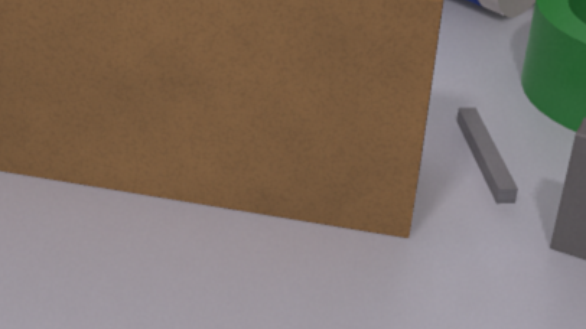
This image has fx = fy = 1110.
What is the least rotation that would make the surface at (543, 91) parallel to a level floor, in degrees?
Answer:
90°
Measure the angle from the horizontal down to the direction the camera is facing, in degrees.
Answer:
34°
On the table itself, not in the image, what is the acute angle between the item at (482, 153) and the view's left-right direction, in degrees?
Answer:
82°
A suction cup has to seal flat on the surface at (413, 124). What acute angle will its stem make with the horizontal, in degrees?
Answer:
0°
